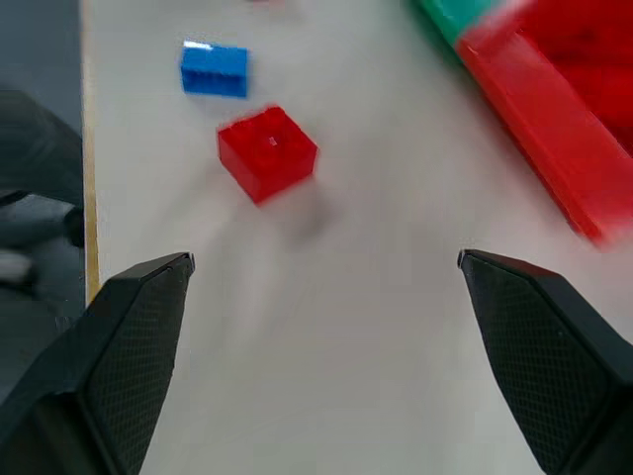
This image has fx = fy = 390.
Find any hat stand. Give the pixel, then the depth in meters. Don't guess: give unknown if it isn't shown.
unknown
